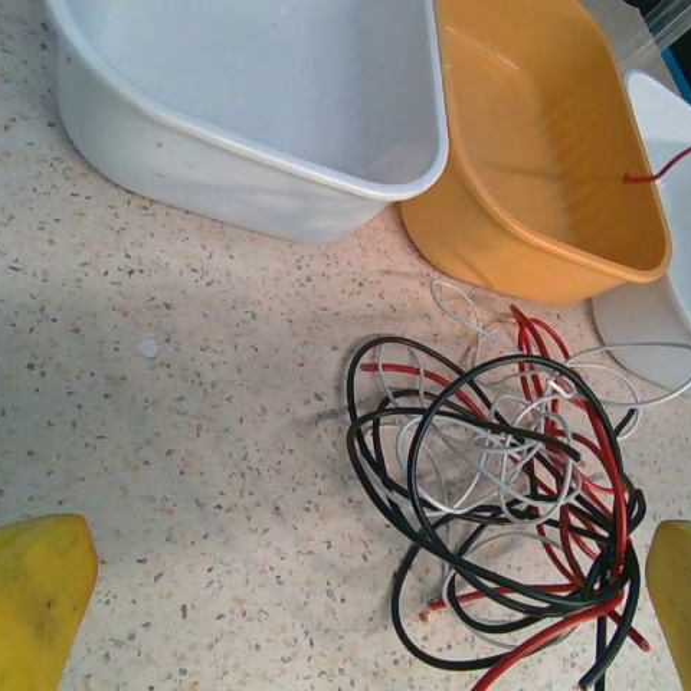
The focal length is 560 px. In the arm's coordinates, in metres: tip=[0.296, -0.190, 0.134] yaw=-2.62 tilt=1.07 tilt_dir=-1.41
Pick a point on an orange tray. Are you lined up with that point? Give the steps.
Orange tray: at (478, 218)
Where the gripper would land if lowered straight down: (172, 592)
Offset right in the picture ≈ 0.096 m
Offset up in the picture ≈ 0.158 m
Picture right, in the arm's axes = (cos(yaw), sin(yaw)) = (cos(-2.62), sin(-2.62)) = (-0.867, -0.498)
Picture up, in the arm's axes = (-sin(yaw), cos(yaw)) = (0.498, -0.867)
Move = offset right · picture right + offset up · picture up = 0.096 · (-0.867, -0.498) + 0.158 · (0.498, -0.867) = (-0.005, -0.185) m
Goal = tip + move = (0.296, -0.190) + (-0.005, -0.185) = (0.291, -0.375) m
Distance to move = √((-0.005)² + (-0.185)²) = 0.185 m
Lined up (within 0.02 m)? 0.185 ≥ 0.02, so no
